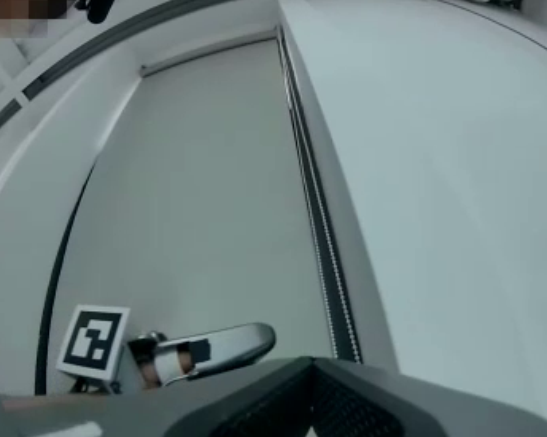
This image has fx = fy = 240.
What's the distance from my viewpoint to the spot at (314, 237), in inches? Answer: 17.4in
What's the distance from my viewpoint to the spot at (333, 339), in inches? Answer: 13.3in
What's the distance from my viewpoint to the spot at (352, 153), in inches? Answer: 8.8in
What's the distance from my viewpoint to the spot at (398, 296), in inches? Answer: 5.6in
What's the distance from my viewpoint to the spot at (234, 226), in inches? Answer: 19.7in
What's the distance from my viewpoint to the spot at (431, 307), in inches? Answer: 5.1in
